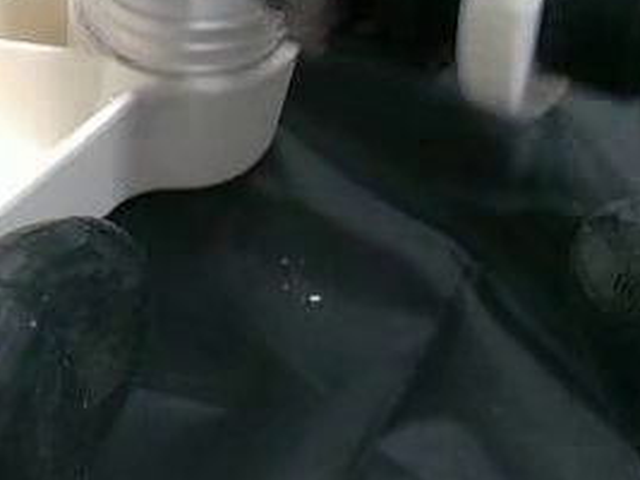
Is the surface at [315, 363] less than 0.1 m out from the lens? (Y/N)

N

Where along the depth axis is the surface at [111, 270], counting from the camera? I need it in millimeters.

88

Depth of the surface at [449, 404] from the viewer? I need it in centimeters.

19.5

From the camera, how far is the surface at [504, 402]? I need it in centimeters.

19.7

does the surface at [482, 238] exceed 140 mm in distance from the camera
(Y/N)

Y

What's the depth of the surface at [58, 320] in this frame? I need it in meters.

0.076

